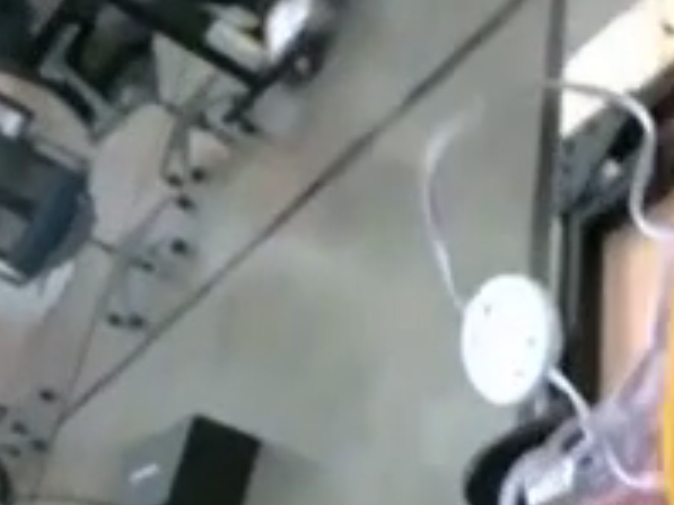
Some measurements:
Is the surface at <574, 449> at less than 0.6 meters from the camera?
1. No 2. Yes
2.
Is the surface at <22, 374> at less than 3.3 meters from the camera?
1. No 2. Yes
1.
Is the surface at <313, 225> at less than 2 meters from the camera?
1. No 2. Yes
1.
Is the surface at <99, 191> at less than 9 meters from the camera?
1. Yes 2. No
1.
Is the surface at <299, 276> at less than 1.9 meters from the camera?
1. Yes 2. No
2.
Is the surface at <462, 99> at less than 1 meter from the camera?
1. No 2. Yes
1.
